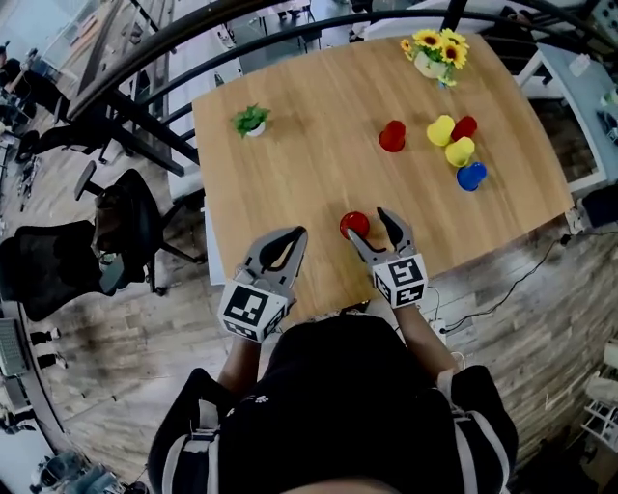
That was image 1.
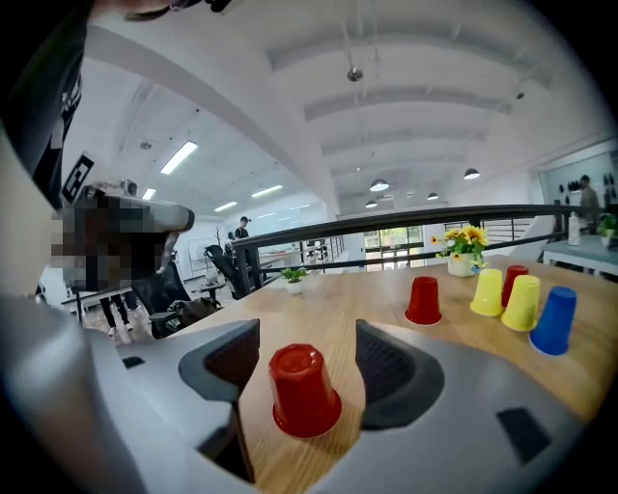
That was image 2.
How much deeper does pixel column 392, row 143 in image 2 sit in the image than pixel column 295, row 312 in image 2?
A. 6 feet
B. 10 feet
B. 10 feet

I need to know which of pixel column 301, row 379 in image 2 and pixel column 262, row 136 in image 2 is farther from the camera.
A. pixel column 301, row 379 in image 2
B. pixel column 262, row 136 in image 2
B. pixel column 262, row 136 in image 2

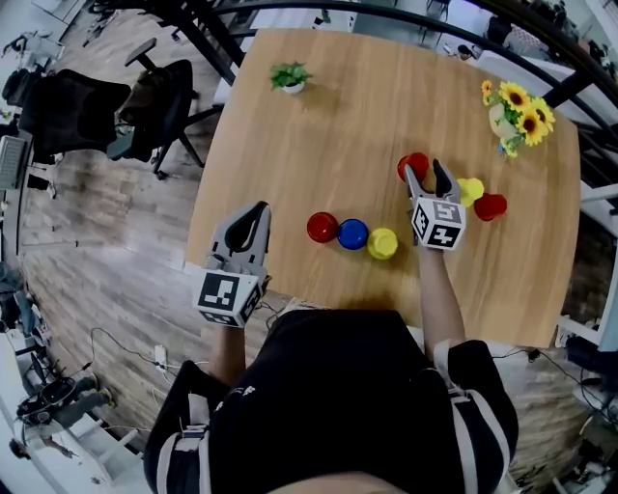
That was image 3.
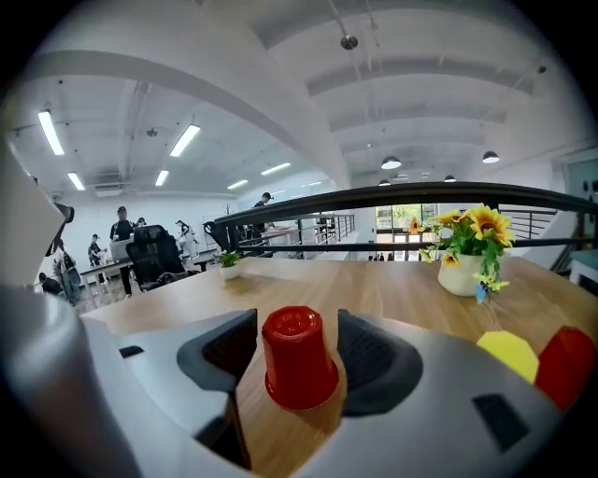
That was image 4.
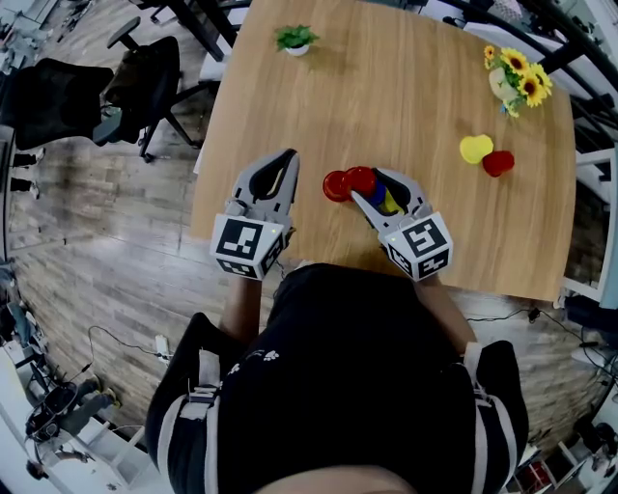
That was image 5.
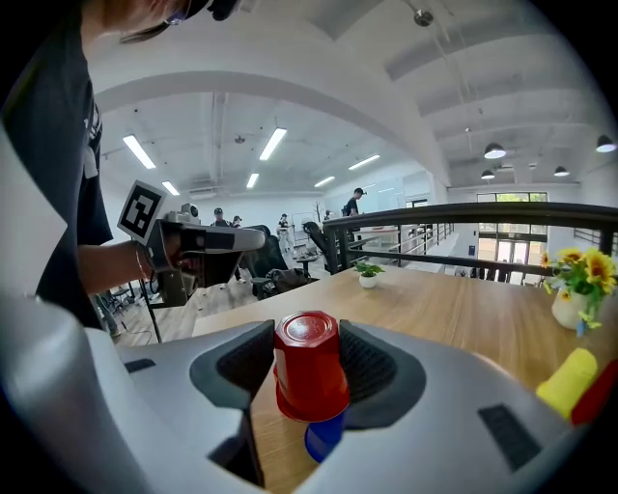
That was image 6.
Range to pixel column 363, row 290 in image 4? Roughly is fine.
1 foot

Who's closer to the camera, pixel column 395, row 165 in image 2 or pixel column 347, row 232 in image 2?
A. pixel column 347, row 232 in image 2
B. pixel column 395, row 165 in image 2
A. pixel column 347, row 232 in image 2

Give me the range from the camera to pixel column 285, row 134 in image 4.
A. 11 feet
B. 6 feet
B. 6 feet

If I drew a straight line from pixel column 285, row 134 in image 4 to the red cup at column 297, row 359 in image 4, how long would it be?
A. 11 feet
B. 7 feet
B. 7 feet

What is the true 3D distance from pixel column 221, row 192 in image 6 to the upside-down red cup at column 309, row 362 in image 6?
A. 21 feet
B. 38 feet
A. 21 feet

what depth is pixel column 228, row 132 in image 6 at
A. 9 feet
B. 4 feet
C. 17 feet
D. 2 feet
A. 9 feet

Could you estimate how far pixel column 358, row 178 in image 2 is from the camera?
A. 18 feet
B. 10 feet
A. 18 feet

